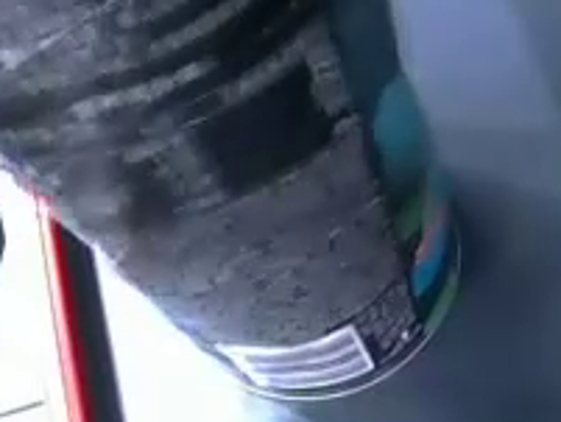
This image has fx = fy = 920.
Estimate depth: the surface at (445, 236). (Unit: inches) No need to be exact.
roughly 7 inches
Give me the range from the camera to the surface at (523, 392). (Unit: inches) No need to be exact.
roughly 7 inches
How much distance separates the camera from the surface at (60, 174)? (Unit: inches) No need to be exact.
roughly 4 inches
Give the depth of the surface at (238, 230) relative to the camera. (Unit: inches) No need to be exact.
roughly 5 inches
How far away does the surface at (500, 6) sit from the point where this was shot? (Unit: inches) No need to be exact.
roughly 9 inches
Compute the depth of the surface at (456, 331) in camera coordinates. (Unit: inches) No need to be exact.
roughly 8 inches
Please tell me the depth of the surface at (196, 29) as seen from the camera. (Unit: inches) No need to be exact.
roughly 4 inches
